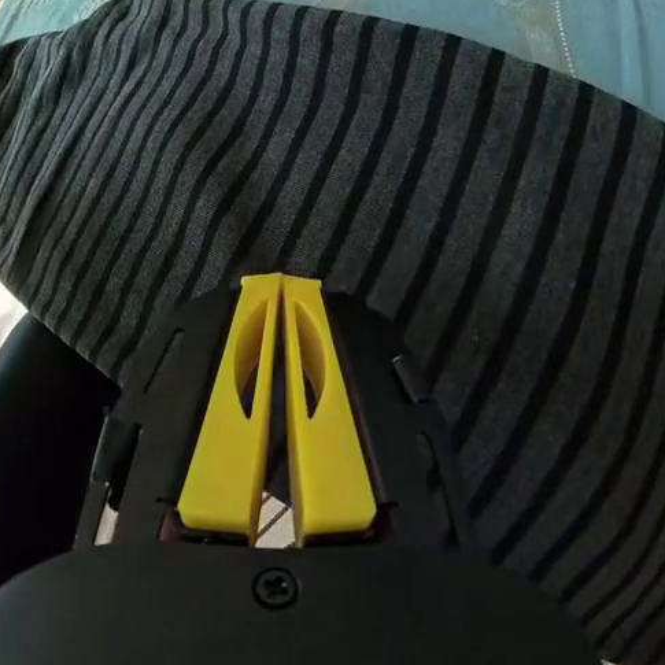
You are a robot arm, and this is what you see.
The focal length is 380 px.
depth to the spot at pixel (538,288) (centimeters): 19.5
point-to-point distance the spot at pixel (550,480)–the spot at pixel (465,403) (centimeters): 6.6
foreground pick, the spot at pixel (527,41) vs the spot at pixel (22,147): spot at pixel (527,41)
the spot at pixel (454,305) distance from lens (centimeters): 21.3
